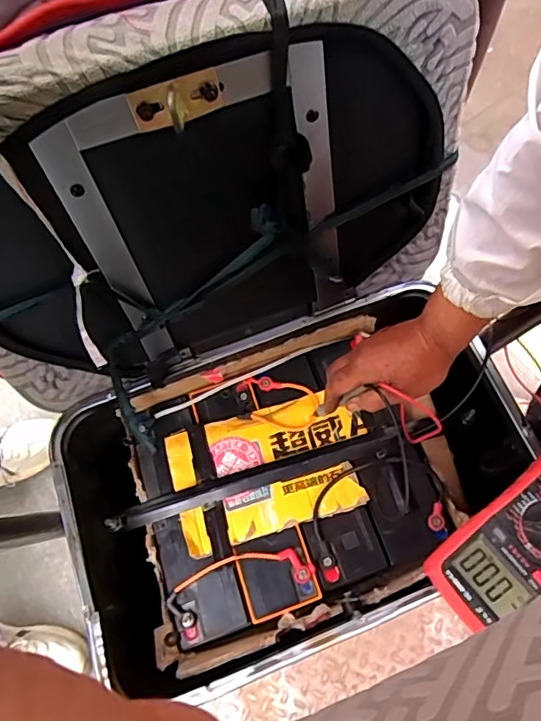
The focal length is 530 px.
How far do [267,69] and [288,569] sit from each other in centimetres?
47.5

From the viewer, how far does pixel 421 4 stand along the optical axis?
1.223ft

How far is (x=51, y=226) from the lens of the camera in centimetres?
42.3

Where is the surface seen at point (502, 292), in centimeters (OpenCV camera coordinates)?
(18.1, -5.3, 40.2)

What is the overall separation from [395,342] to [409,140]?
18.2 centimetres

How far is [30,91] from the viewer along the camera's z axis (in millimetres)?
343

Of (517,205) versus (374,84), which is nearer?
(517,205)

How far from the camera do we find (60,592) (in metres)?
1.03

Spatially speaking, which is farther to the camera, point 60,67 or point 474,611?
point 474,611

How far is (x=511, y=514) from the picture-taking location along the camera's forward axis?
47.4 centimetres

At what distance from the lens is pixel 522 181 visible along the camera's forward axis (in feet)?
1.13

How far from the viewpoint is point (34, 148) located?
1.224ft

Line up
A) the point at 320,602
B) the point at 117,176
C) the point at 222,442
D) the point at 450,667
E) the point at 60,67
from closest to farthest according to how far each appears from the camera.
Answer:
the point at 450,667, the point at 60,67, the point at 117,176, the point at 320,602, the point at 222,442

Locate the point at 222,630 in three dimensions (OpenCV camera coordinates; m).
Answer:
(-0.049, 0.283, 0.567)

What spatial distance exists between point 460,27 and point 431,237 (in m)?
0.21

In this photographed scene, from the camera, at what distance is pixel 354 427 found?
617 mm

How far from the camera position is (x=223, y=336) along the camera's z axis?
59.3 centimetres

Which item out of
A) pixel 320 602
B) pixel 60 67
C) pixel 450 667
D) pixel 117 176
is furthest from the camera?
pixel 320 602

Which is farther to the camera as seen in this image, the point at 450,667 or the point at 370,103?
the point at 370,103

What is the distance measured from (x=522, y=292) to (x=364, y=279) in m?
0.22

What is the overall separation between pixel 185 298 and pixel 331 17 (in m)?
0.27

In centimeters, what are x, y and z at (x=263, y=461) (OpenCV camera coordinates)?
(-0.7, 11.6, 61.7)

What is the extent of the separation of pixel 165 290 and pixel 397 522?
0.35m
